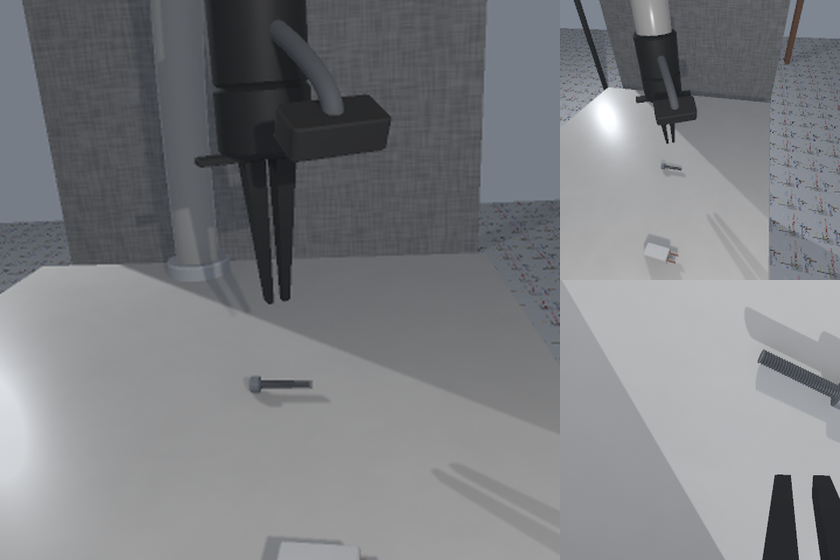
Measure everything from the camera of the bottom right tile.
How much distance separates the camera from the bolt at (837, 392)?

0.216 metres

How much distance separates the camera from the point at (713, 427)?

0.247 metres

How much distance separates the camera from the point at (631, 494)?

0.276 metres

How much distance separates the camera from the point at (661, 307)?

0.221 metres

